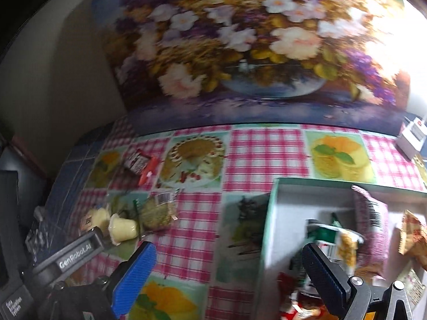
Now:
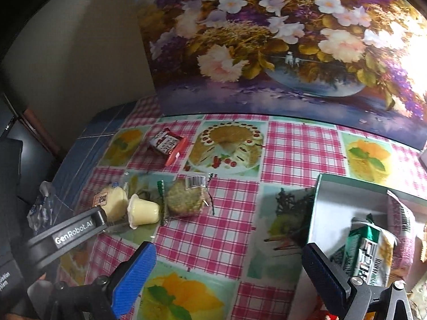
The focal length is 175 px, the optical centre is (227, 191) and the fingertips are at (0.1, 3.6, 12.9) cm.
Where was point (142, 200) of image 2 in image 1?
[122, 219]
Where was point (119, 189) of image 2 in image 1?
[102, 210]
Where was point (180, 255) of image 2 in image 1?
[157, 265]
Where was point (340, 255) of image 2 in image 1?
[297, 257]
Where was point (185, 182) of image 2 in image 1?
[155, 199]
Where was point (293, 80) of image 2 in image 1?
[250, 87]
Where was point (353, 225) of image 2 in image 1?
[308, 227]
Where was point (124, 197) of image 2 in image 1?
[107, 217]
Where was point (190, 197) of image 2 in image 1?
[160, 213]
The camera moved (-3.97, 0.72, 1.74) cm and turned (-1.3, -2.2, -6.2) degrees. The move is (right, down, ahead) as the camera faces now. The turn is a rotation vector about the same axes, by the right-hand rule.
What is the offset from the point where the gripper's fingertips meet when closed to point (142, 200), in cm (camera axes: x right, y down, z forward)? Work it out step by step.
In image 1: (122, 219)
Lens distortion: too large to triangulate
Depth by eye ≈ 21.2 cm
Right of the camera ≈ -11.2 cm
Down from the camera ≈ 1.2 cm
Offset = (right, down, depth) - fingertips = (-11.2, 1.2, 21.2) - (0.1, 3.6, 12.9) = (-11.3, -2.4, 8.3) cm
Would closing now pinch that exact spot? no
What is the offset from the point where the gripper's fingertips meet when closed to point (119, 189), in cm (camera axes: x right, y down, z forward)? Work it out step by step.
In image 1: (102, 210)
Lens distortion: too large to triangulate
Depth by eye ≈ 23.4 cm
Right of the camera ≈ -16.8 cm
Down from the camera ≈ -0.3 cm
Offset = (right, down, depth) - fingertips = (-16.8, -0.3, 23.4) - (0.1, 3.6, 12.9) = (-16.9, -3.9, 10.5) cm
Would closing now pinch that exact spot? no
